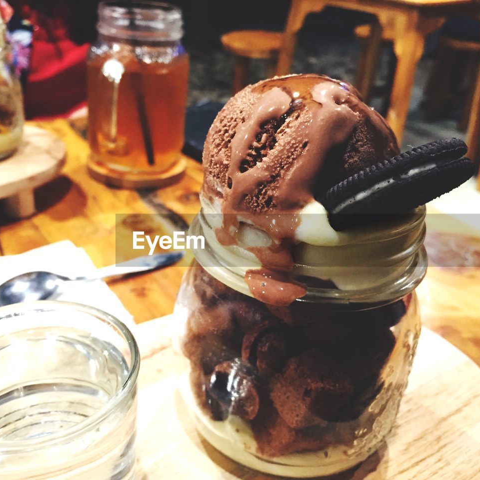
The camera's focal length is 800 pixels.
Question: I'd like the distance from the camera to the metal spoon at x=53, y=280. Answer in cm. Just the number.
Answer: 39.9

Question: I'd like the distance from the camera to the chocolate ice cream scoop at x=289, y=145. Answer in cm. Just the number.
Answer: 28.4

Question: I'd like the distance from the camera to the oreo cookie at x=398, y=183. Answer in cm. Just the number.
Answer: 26.0

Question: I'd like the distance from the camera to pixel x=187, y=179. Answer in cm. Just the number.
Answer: 55.0

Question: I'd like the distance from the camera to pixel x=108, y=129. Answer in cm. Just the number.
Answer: 52.3

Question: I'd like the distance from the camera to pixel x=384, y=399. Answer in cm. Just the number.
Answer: 31.4

